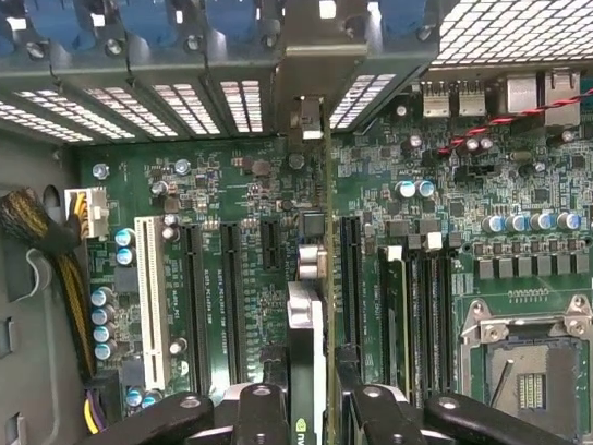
- Measured from the camera, is the point at (495,212) farther than the point at (5,375)?
- yes
- For this image, determine the depth of the point at (443,331). Tell me briefly.
- The point at (443,331) sits about 22.6 cm away.
- Estimate, in the real 3D scene, the distance from the point at (338,248) to the point at (5,375). Tell me briefly.
- Just about 15.4 cm.
- distance camera the point at (351,161)
Tell me briefly.
- The depth is 22.4 cm.
- Checking: how far is the point at (338,248) from my camera right now? Tell me briefly.
- About 22.2 cm from the camera.
- Estimate depth: the point at (79,307). Tell me briefly.
- Approximately 20.5 cm.
- How much is the distance from the point at (79,307) to the point at (443,331)? Tell me briefly.
- Around 18.5 cm, point to point.
- How far is the point at (215,211) from where the picture was taken? Tell me briefly.
- Depth: 22.0 cm.
